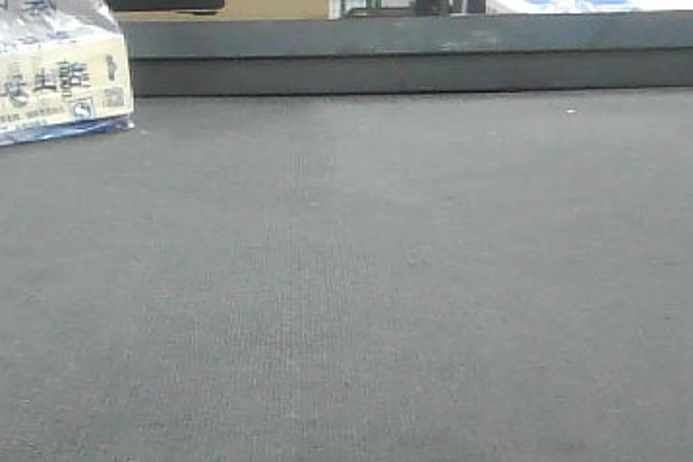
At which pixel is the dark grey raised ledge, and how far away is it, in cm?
(529, 49), 100.9 cm
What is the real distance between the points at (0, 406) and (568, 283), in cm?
30.9
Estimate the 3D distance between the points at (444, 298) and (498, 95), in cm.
56.9
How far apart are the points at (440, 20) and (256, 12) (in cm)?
20.0
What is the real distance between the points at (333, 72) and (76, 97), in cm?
30.5
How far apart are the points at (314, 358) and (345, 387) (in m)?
0.03
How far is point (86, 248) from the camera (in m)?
0.59
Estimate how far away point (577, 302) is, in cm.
50.3
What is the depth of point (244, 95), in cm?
103.9
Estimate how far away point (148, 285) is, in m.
0.53
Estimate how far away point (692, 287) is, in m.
0.52
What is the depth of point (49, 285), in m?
0.53
